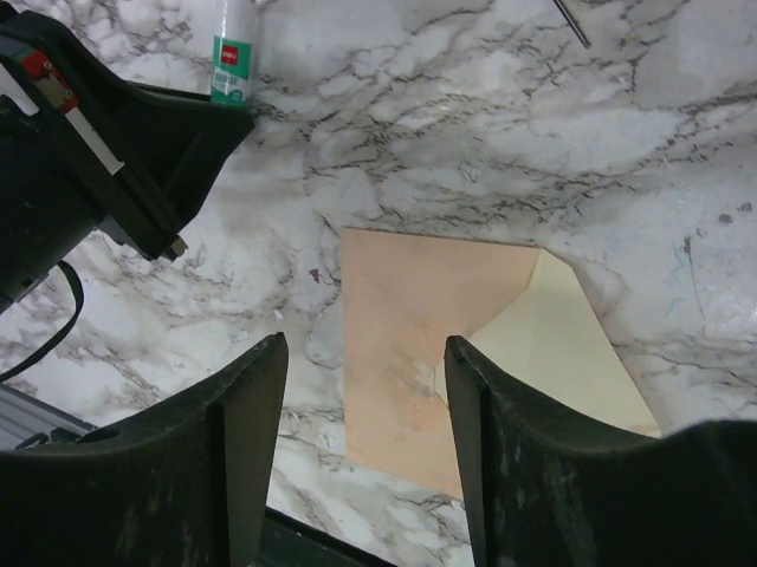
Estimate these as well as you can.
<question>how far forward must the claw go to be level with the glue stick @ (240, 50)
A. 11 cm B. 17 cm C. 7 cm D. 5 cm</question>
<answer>B.</answer>
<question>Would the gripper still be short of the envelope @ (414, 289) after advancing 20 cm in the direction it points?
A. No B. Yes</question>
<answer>A.</answer>
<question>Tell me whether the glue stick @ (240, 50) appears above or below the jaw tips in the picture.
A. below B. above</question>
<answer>B.</answer>
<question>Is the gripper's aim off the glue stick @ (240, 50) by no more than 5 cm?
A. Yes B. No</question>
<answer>B.</answer>
